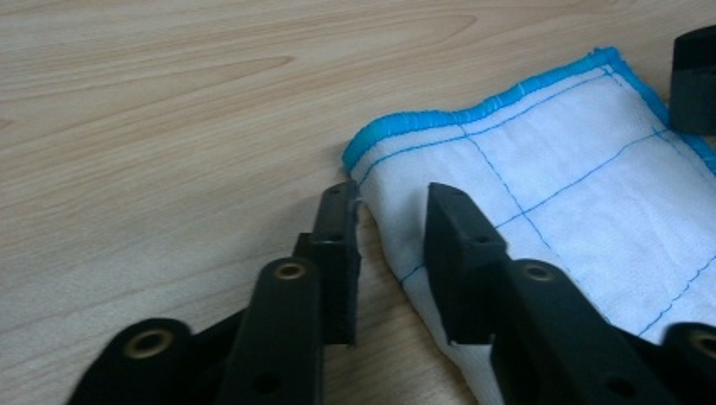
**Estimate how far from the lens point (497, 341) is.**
2.7 inches

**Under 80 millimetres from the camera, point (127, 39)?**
no

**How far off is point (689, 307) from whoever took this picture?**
4.1 inches

